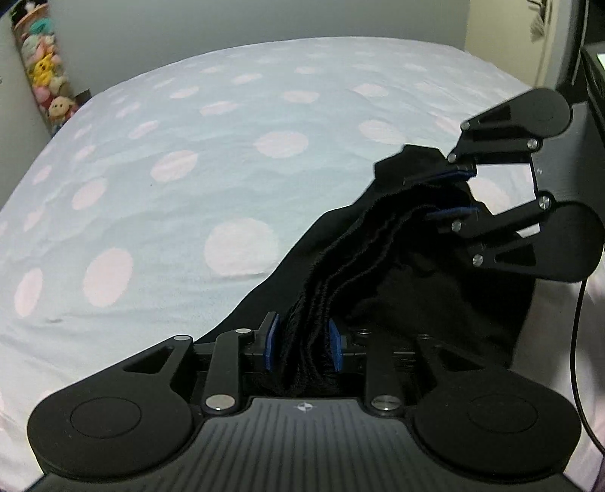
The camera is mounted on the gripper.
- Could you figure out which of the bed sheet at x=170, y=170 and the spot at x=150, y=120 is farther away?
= spot at x=150, y=120
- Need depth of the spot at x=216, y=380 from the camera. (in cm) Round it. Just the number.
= 7
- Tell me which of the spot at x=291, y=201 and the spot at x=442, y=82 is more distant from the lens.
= spot at x=442, y=82
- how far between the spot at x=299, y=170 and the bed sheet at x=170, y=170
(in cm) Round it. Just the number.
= 16
